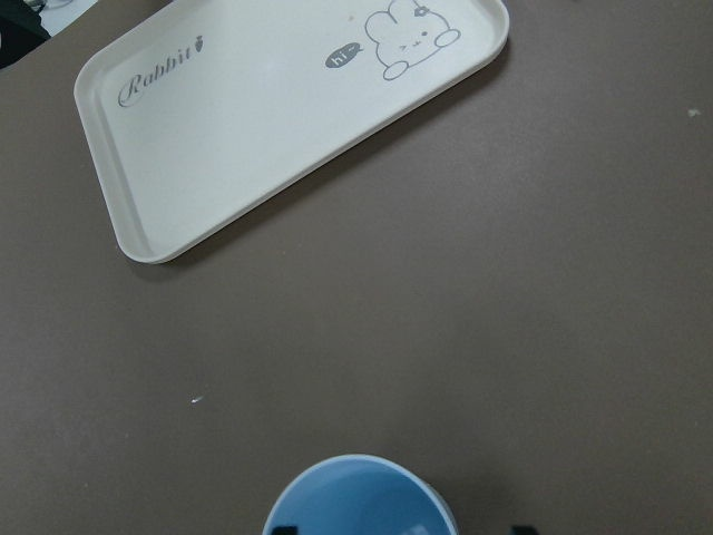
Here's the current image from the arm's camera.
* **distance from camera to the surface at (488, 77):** 33.6 centimeters
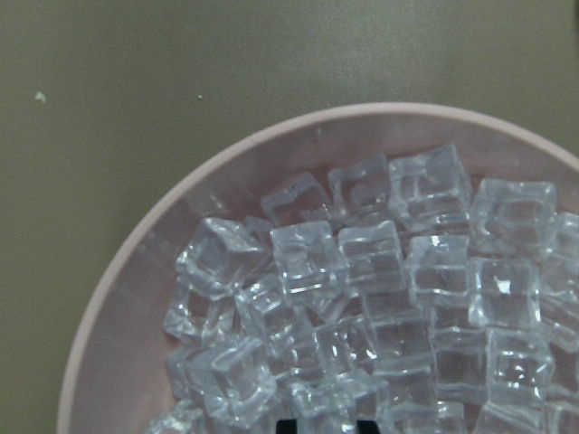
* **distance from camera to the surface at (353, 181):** 16.3 centimeters
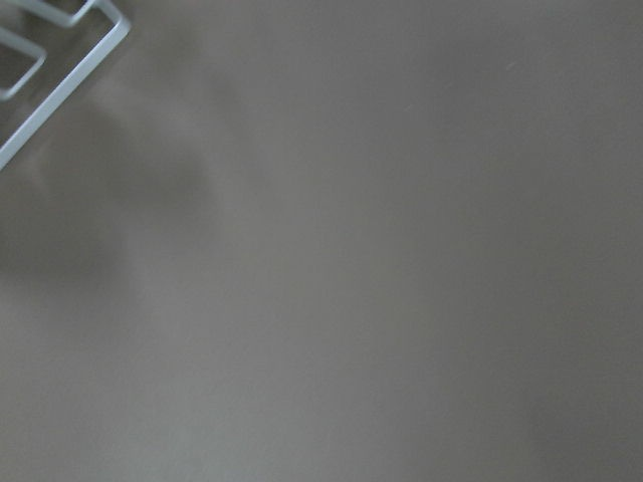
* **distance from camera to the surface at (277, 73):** 32.3 centimeters
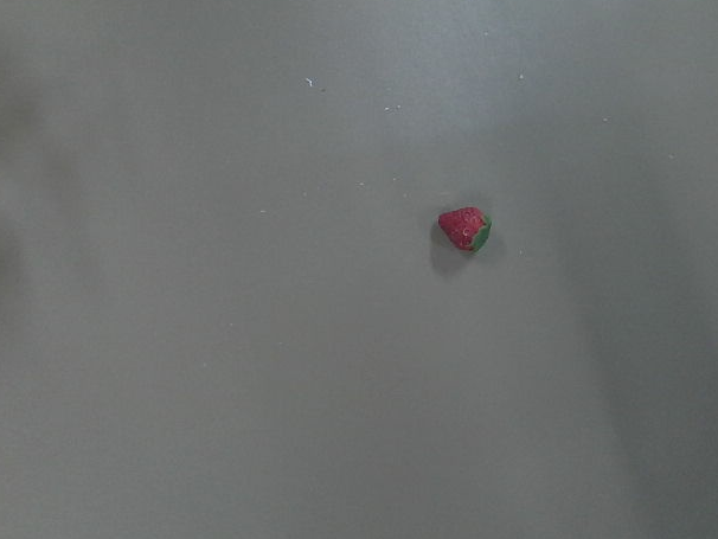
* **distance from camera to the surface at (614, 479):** 40.3 centimeters
